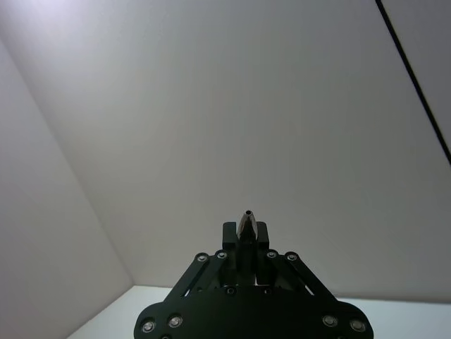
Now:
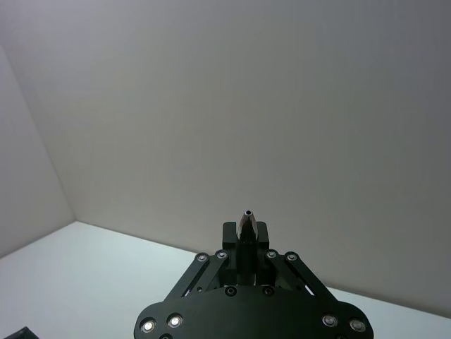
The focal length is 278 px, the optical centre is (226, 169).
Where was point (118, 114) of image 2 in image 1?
[156, 182]
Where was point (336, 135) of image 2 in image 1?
[333, 161]
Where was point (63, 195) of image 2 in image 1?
[119, 264]
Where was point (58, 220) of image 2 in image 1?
[117, 287]
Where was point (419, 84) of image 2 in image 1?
[382, 108]
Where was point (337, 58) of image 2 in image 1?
[314, 102]
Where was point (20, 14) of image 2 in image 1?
[72, 121]
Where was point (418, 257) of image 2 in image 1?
[439, 253]
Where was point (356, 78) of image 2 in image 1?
[333, 114]
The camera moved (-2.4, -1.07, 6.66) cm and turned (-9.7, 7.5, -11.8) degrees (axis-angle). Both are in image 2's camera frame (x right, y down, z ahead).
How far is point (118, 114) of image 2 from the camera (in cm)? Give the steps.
Same point in image 1: (156, 182)
Lens distortion: small
Without the rotation = (156, 182) rotated by (9.7, -7.5, 11.8) degrees = (119, 115)
Disparity in x = 119 - 118 = 1 px, too small to triangulate
Estimated depth: about 52.9 cm
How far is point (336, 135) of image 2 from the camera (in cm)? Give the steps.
Same point in image 1: (333, 161)
Lens distortion: small
Without the rotation = (333, 161) rotated by (9.7, -7.5, 11.8) degrees = (298, 133)
Disparity in x = 298 - 336 = -38 px
Pixels from centre = 298 - 226 = 72 px
Depth = (focal length * move right - pixels from centre * move ahead) / disparity = (278 * (-2.4) - 72 * 6.66) / (-38) = (-667.2 - 479.52) / (-38) = -1146.72 / (-38) = 30.2 cm
